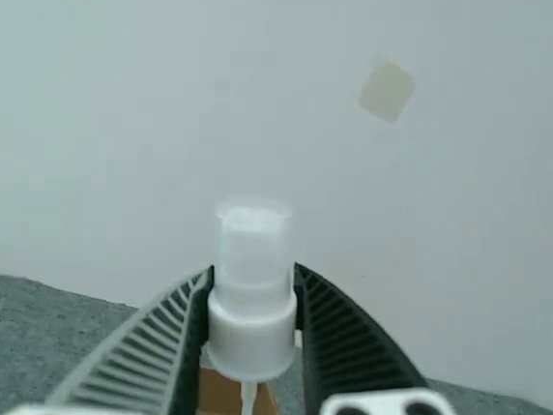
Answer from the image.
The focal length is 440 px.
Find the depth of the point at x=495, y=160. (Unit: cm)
57.9 centimetres
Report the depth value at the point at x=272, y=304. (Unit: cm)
11.4 centimetres
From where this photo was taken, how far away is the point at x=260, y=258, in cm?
10.9 centimetres
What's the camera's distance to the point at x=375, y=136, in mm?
536 millimetres
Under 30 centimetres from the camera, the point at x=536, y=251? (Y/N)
N
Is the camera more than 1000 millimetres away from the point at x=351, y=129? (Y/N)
N
